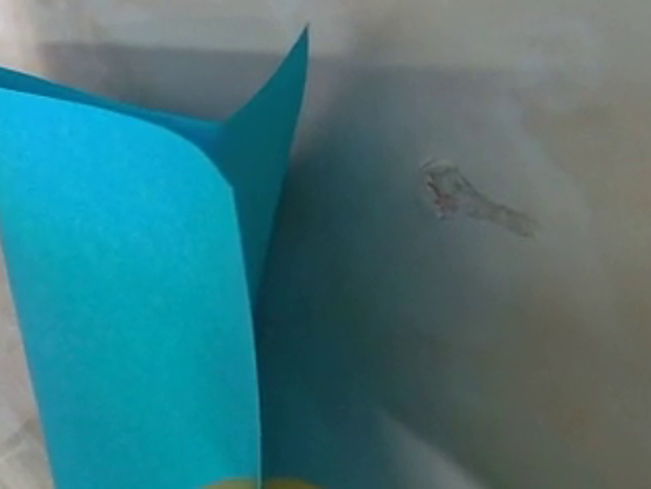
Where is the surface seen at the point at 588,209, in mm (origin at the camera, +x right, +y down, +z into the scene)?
(24, -3, 75)

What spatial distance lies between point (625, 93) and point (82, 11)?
87 millimetres

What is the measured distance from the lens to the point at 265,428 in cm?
13.3

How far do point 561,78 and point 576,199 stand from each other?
0.01m

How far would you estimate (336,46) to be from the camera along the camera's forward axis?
88mm

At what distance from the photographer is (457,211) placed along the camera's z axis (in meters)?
0.09

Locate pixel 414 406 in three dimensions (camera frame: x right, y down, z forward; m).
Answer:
(0.011, 0.020, 0.103)

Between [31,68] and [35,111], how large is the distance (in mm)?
32

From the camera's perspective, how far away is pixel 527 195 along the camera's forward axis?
0.08 metres

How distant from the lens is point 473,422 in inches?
3.79

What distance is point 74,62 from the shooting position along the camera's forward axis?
13.1 centimetres

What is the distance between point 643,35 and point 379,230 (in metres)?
0.04

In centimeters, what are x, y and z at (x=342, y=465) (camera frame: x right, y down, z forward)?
(0.2, 3.2, 12.0)

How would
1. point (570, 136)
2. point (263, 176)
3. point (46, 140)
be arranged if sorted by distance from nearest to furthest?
point (570, 136)
point (263, 176)
point (46, 140)

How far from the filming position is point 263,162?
0.308 feet

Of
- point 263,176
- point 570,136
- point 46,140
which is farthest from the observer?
point 46,140

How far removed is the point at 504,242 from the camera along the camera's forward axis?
8.3cm

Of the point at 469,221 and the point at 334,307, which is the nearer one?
the point at 469,221

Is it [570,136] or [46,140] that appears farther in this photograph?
[46,140]

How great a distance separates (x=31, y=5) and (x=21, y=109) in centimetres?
2.7

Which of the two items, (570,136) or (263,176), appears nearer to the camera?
(570,136)

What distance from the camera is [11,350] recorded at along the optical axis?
0.728 feet

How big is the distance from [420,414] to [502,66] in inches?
1.85
